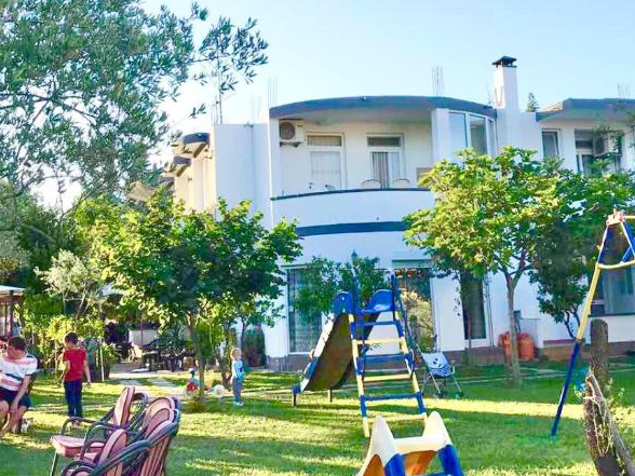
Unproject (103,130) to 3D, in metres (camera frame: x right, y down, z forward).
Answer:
(-1.40, -0.71, 5.85)

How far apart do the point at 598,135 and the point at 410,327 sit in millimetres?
9320

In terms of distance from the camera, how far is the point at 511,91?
2534 centimetres

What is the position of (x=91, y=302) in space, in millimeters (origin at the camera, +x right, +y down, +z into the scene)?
(-5443, 1552, 21756)

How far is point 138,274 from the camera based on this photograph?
14848 millimetres

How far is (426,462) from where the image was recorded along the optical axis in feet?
22.8

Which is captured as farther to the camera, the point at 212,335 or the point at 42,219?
the point at 212,335

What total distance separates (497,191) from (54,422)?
344 inches

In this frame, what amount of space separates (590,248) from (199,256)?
26.6ft

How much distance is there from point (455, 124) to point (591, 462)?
15358 millimetres

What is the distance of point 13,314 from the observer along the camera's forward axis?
25.2 m

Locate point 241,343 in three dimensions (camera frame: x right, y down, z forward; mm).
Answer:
(-1969, 2725, 23466)

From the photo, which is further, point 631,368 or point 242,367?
point 631,368

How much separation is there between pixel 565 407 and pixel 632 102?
39.1ft

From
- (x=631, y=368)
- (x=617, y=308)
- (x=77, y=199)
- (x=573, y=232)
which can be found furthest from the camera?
(x=617, y=308)

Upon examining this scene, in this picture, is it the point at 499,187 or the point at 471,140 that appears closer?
the point at 499,187

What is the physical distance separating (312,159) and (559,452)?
1515 centimetres

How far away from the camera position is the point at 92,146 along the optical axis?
5835mm

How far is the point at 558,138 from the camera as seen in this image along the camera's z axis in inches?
1017

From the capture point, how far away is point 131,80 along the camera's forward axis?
19.3 ft

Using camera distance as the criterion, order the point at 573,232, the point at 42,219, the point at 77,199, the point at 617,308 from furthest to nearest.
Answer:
1. the point at 617,308
2. the point at 573,232
3. the point at 42,219
4. the point at 77,199

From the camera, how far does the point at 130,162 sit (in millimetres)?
6026

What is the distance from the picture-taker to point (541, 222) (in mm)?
16607
